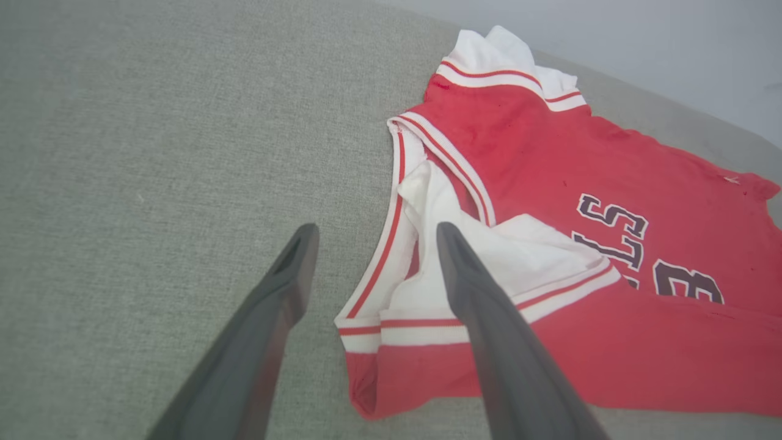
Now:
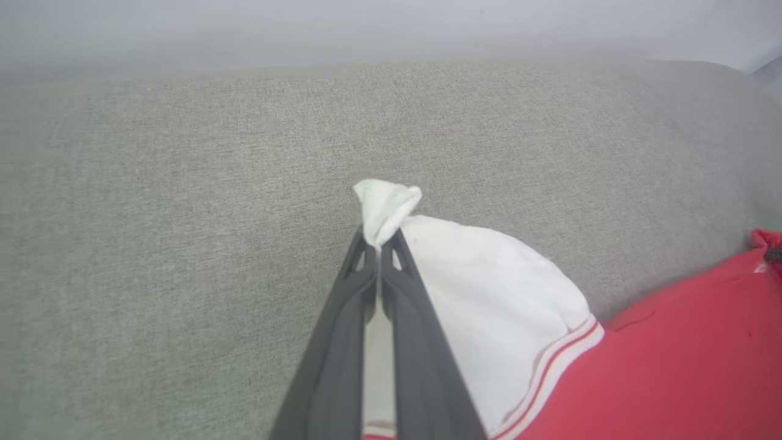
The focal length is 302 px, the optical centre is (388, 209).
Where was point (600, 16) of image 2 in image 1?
[661, 66]
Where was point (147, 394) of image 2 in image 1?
[321, 125]
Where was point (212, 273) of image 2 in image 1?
[371, 84]
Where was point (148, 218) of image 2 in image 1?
[336, 46]
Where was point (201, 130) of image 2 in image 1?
[373, 19]
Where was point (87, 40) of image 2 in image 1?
out of view
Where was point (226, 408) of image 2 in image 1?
[368, 151]
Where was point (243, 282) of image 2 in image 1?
[390, 95]
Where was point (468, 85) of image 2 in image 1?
[553, 58]
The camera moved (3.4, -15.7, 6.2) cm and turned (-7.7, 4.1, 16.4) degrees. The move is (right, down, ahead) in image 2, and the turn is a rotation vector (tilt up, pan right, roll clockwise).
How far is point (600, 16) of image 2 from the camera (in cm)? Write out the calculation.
In image 1: (661, 66)
Lens distortion: too large to triangulate
Depth: about 44.5 cm
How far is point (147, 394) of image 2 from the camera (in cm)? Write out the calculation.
In image 1: (321, 125)
Lens distortion: too large to triangulate
Depth: about 13.7 cm
